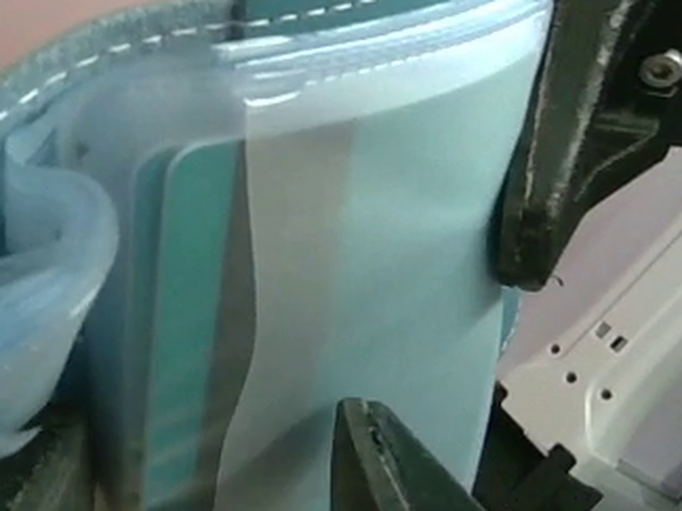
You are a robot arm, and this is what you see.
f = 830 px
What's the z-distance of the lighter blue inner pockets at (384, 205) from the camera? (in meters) Estimated at 0.089 meters.
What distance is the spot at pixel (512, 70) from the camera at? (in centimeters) About 9.4 centimeters from the camera.
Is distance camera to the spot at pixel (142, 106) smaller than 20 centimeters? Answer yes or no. yes
